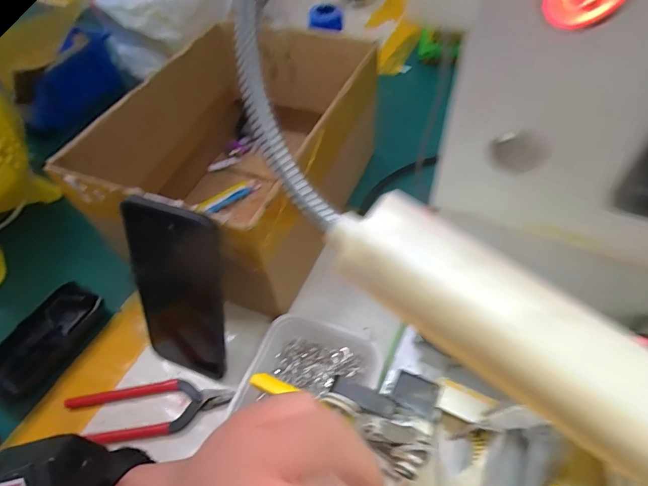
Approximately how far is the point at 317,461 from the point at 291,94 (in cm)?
43.1

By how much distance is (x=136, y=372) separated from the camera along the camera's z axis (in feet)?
1.188

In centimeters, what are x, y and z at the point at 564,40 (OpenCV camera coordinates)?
(7.4, -6.2, 12.1)

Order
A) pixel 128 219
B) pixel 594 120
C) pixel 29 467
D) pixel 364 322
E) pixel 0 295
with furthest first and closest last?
1. pixel 0 295
2. pixel 364 322
3. pixel 128 219
4. pixel 29 467
5. pixel 594 120

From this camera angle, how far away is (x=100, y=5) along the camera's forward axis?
0.590 meters

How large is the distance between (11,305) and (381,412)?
1.458ft

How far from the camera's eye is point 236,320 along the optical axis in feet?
1.259

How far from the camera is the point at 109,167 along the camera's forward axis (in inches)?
15.15

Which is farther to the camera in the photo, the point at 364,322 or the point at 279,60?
the point at 279,60

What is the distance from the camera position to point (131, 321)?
0.398 meters

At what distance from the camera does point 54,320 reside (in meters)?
0.379

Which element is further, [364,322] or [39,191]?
[39,191]

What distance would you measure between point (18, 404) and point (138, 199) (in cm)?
22.6

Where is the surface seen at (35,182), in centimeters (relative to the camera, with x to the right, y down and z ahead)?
(-32.5, -6.8, 44.4)

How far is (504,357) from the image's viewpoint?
7.7 cm

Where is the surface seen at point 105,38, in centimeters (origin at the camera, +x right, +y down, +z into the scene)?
(-33.1, -31.1, 59.9)

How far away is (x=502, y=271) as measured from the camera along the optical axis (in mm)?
83

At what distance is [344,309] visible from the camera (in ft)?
1.250

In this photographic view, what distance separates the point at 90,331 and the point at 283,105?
33.5 cm

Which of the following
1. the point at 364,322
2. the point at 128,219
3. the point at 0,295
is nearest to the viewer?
the point at 128,219

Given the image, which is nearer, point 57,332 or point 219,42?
point 57,332

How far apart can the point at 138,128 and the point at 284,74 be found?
17.6 cm

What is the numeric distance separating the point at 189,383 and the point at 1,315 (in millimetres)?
250
